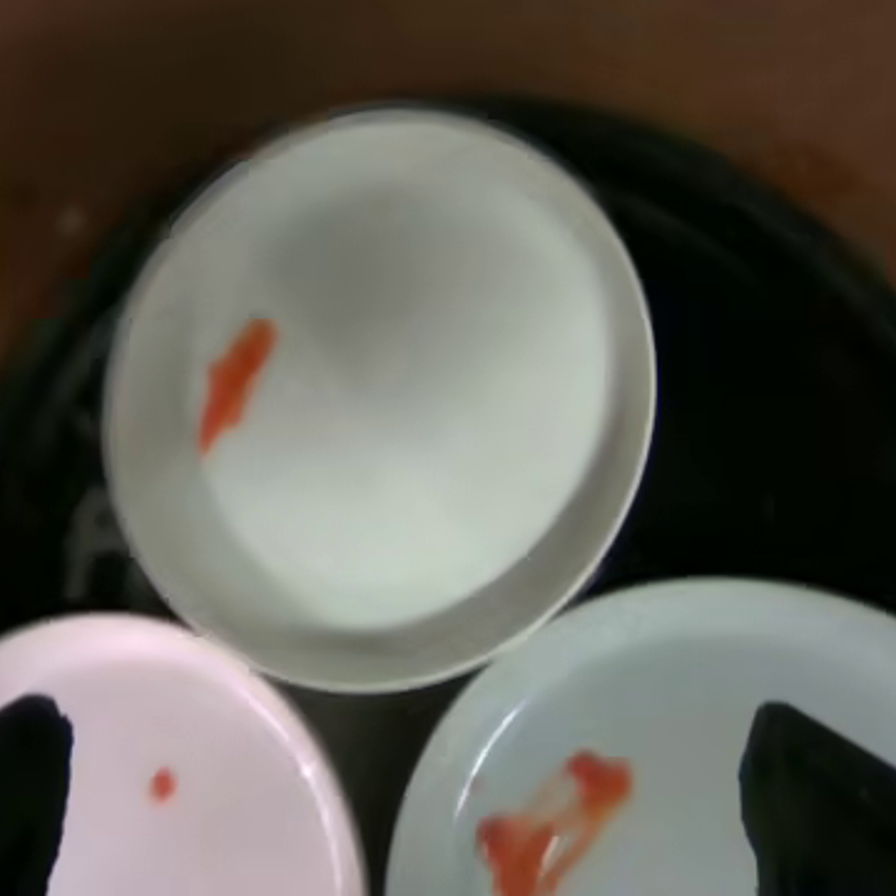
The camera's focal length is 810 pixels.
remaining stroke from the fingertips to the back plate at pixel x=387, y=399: 18.8 cm
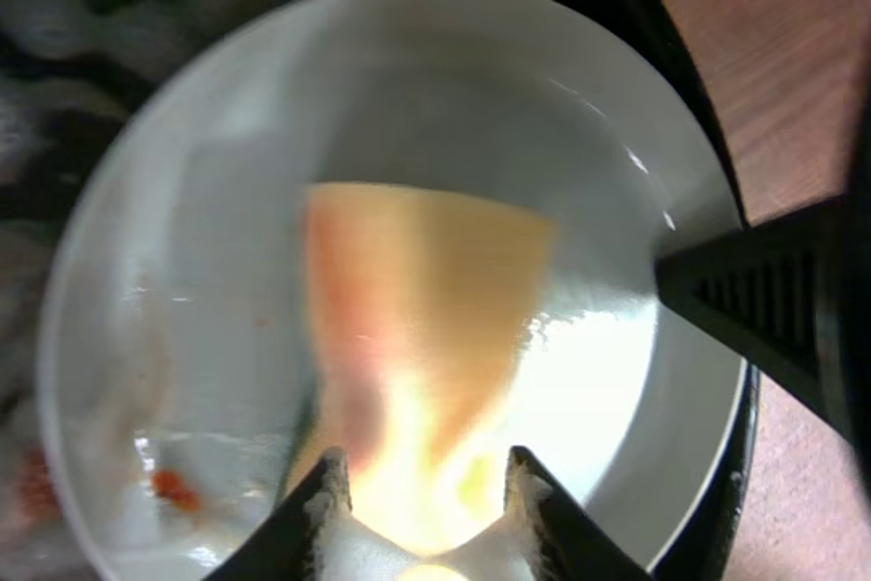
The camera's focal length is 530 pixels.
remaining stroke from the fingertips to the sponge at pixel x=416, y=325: 5.4 cm
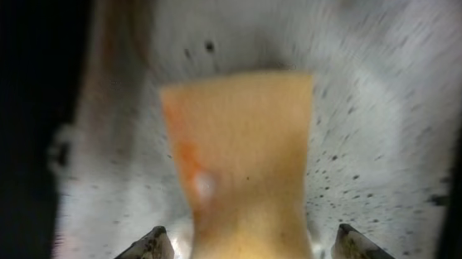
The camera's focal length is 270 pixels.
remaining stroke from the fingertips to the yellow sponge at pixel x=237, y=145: 1.8 cm
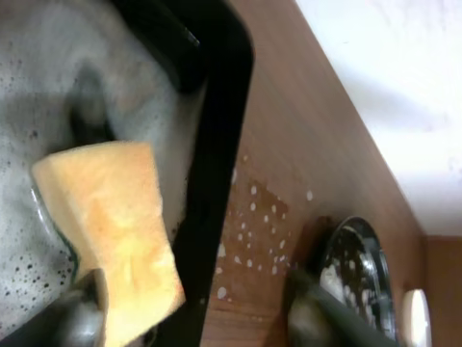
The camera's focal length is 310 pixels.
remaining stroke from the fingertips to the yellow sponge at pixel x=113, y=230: 4.7 cm
